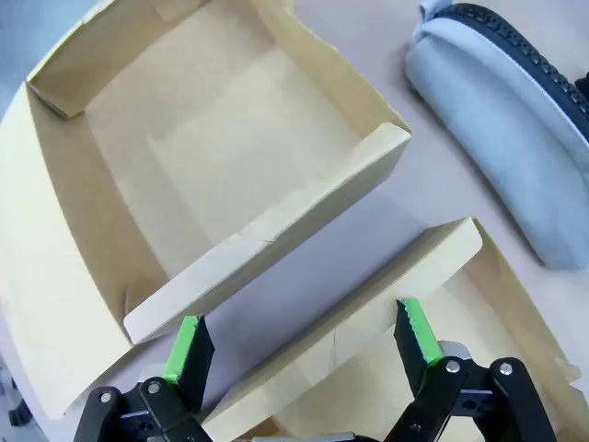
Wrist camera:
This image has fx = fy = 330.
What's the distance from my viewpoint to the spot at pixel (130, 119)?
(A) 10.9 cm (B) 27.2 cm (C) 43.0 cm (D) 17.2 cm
(B)
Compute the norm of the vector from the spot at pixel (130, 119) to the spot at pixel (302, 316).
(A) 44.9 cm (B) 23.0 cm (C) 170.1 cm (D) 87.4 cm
(B)
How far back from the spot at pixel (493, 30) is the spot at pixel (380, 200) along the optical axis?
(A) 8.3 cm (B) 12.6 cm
(A)
